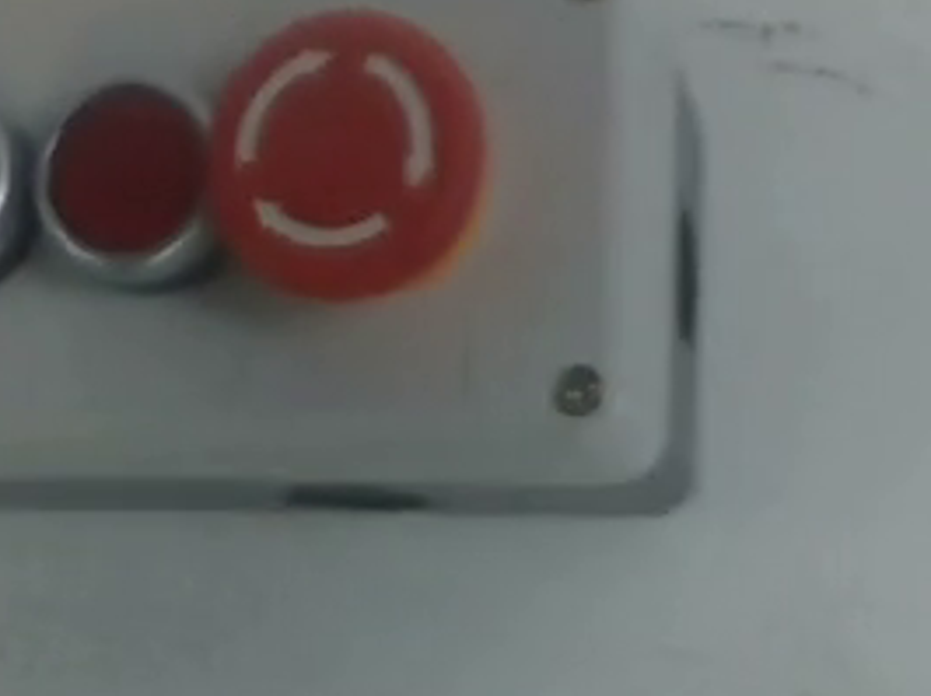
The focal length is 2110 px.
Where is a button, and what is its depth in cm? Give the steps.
Pixel: (351, 138)
Endpoints: (348, 12), (348, 299)
Size in pixels = 299 - 12 = 287 px
Physical size ≈ 3.9 cm
Distance = focal length * physical size / size in pixels = 2110 * 3.9 / 287 = 28.7 cm
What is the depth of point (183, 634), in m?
0.370
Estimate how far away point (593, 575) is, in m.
0.349
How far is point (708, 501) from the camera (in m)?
0.345
